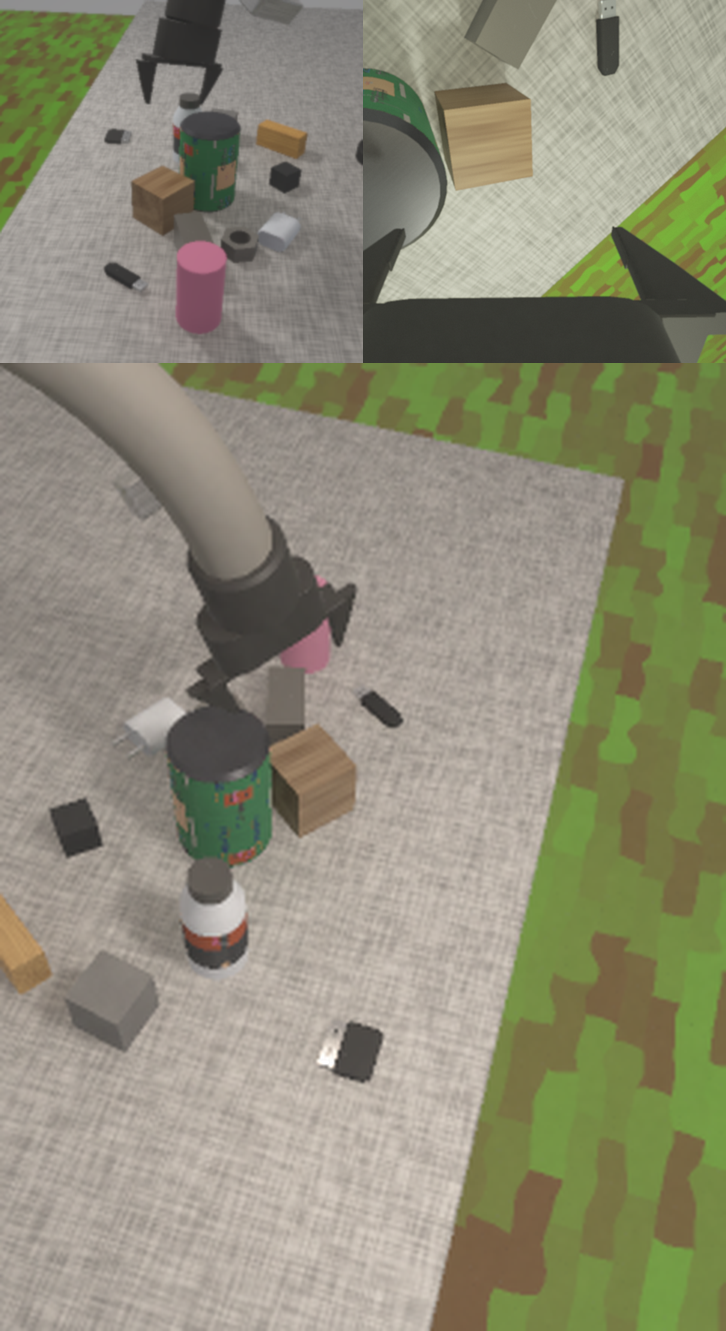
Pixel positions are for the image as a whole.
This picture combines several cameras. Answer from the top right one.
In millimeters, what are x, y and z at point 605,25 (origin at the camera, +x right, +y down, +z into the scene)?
(44, -114, 263)

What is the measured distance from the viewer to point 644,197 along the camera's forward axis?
14.46 inches

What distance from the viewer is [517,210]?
316 millimetres

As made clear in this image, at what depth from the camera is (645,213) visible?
67.04 inches

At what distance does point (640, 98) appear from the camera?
1.029 feet

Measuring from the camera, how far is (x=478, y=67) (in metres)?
0.250

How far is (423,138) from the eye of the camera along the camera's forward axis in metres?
0.149

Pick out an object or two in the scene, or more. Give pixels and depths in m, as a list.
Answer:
- plug (607, 37): 0.268 m
- block (485, 134): 0.216 m

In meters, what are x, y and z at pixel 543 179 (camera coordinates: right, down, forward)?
(-0.002, -0.002, 0.312)

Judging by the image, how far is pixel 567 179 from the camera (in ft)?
1.055

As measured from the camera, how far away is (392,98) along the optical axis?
0.165 meters
